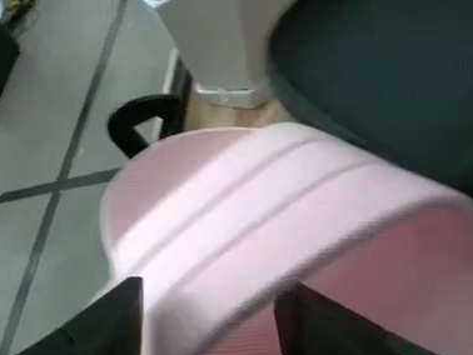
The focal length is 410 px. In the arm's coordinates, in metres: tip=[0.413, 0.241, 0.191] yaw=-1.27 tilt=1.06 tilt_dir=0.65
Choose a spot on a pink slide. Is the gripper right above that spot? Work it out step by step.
Pink slide: pixel (248, 211)
Going straight down, the gripper lands at: (217, 299)
Error right in the picture ≈ 0.012 m
Error up in the picture ≈ 0.023 m
Picture right, in the arm's axes = (cos(yaw), sin(yaw)) = (cos(-1.27), sin(-1.27)) = (0.296, -0.955)
Picture up, in the arm's axes = (-sin(yaw), cos(yaw)) = (0.955, 0.296)
Move = error right × picture right + error up × picture up = 0.012 × (0.296, -0.955) + 0.023 × (0.955, 0.296) = (0.026, -0.005) m
Goal = tip + move = (0.413, 0.241) + (0.026, -0.005) = (0.439, 0.236) m
Distance to move = √(0.026² + (-0.005)²) = 0.026 m
Lined up (within 0.02 m)? 0.026 ≥ 0.02, so no
